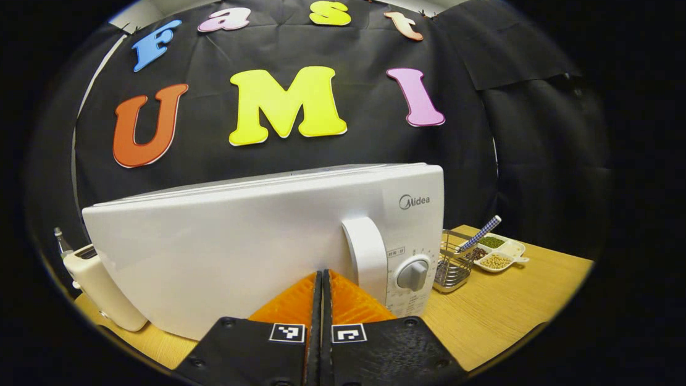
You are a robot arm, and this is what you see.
Prompt: What's the distance from my viewpoint to the spot at pixel (x=180, y=217)? (in mm)
Response: 105

Prompt: What's the distance from my viewpoint to the control knob at pixel (x=414, y=274)? (in mm)
Response: 159

Prompt: What's the distance from my viewpoint to the spot at pixel (x=239, y=144)? (in mm)
Response: 471

Prompt: What's the distance from my viewpoint to the spot at pixel (x=261, y=201)? (in mm)
Response: 123

